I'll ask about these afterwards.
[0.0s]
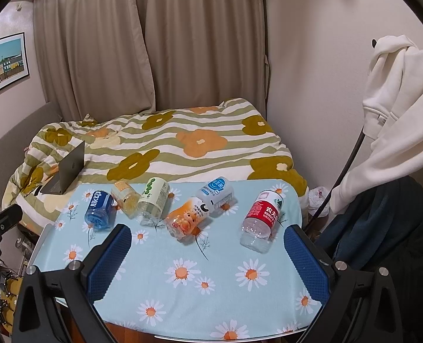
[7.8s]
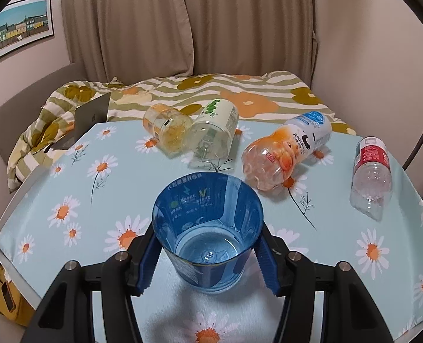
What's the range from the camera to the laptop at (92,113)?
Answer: 0.701 m, roughly.
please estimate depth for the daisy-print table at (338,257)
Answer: About 0.142 m.
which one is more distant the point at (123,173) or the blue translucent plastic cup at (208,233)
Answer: The point at (123,173), it's more distant.
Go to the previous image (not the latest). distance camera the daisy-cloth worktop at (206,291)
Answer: I'd say 0.278 m.
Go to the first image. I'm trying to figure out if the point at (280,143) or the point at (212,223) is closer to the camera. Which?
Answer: The point at (212,223).
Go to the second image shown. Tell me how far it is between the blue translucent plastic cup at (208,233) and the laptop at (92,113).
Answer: It comes to 0.862 m.
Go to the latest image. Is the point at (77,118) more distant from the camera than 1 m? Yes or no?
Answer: No.
